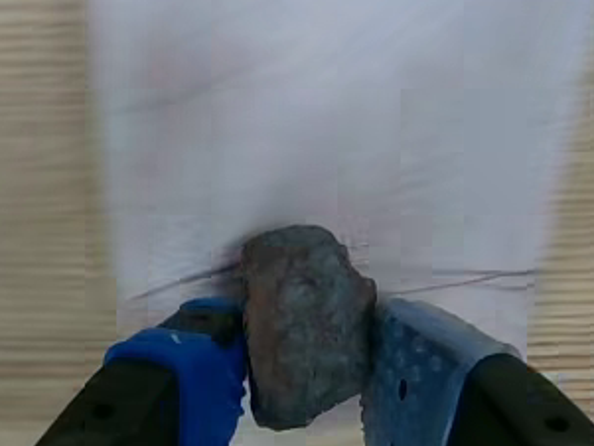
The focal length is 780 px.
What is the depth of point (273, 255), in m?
0.12
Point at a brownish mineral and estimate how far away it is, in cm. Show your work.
Pixel: (306, 320)
Opposite edges: (245, 336), (373, 312)
Size in the image = √((373 - 245)² + (336 - 312)²) = 130 px
Physical size ≈ 2.2 cm
Depth = focal length · physical size / size in the image = 780 · 2.2 / 130 = 13.2 cm
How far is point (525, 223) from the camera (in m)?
0.11
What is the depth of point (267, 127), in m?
0.10
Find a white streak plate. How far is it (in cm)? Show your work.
Pixel: (350, 93)
Opposite edges: (95, 93), (581, 93)
Size in the image = 581 - 95 = 486 px
Physical size ≈ 6.3 cm
Depth = focal length · physical size / size in the image = 780 · 6.3 / 486 = 10.1 cm
